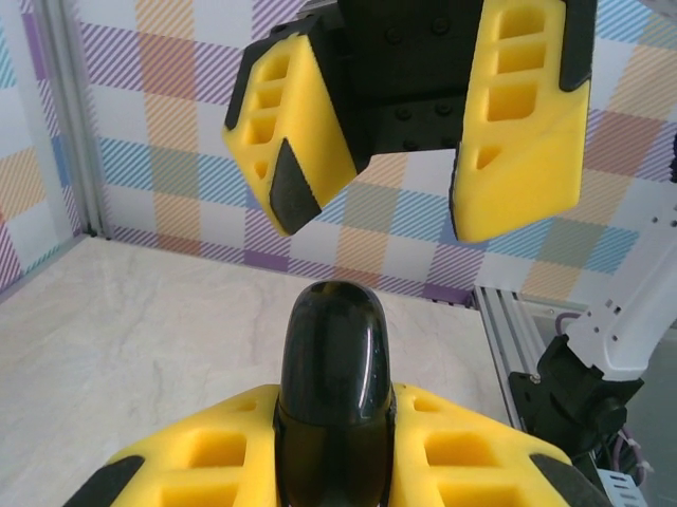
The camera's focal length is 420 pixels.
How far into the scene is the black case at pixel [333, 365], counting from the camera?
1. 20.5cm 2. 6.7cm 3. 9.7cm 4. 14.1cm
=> 2
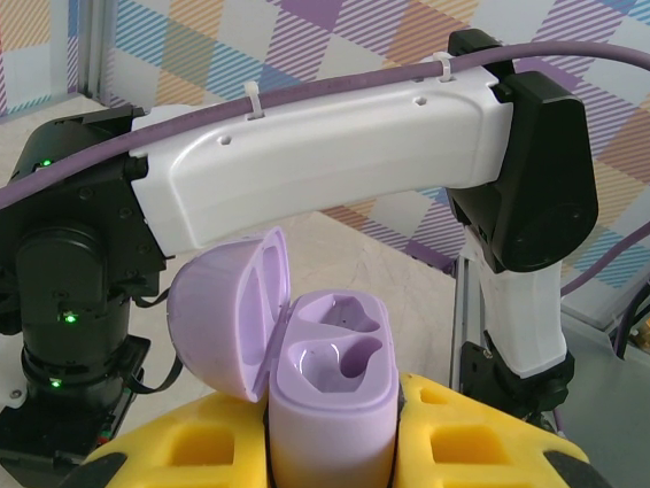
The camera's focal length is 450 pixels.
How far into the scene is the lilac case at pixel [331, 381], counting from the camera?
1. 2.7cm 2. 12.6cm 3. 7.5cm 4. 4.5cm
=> 3
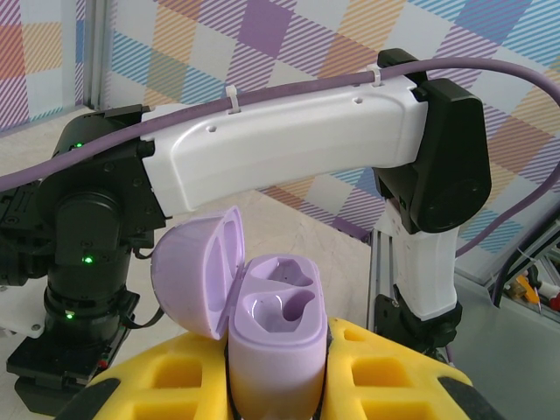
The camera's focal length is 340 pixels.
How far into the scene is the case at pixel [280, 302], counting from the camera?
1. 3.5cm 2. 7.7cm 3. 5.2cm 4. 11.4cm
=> 2
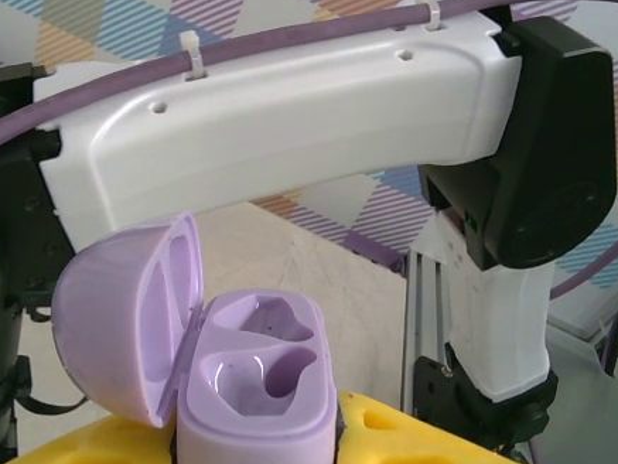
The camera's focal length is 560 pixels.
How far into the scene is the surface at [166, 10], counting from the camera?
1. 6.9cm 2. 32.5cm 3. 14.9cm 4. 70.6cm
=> 4
